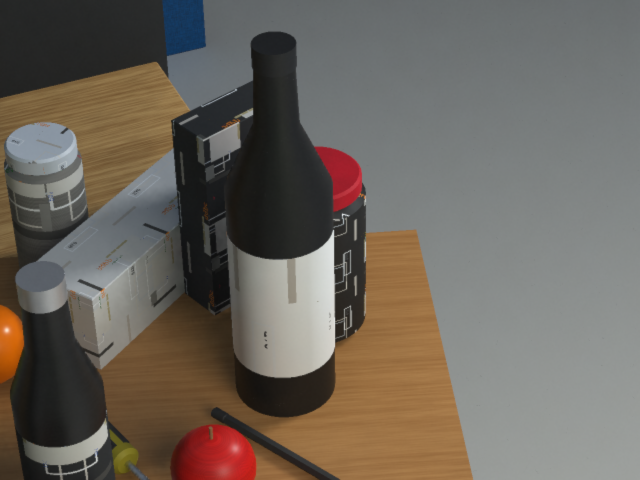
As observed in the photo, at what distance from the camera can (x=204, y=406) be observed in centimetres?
127.9

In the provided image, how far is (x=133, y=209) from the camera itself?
135.7 cm

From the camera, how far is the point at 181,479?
3.835ft

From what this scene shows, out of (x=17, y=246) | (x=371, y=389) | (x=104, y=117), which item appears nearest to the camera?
(x=371, y=389)

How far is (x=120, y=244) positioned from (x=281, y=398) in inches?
7.16

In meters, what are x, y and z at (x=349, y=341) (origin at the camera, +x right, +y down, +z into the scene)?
(0.023, 0.080, 1.335)

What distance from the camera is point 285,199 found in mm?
1151

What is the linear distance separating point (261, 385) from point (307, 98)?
6.092 feet

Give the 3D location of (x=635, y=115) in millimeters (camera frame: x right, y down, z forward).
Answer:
(559, -221, 3016)

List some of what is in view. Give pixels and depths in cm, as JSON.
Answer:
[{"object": "bottle", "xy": [280, 247], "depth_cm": 117.0}]

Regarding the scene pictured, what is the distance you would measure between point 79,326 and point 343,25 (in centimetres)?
205.0

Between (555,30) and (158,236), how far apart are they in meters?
2.04

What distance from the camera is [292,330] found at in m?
1.22

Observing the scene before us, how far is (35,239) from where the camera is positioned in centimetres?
135.5

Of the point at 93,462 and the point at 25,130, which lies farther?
the point at 25,130

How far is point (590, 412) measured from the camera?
241.9 cm

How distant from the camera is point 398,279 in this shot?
1395mm

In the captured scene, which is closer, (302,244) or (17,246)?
(302,244)
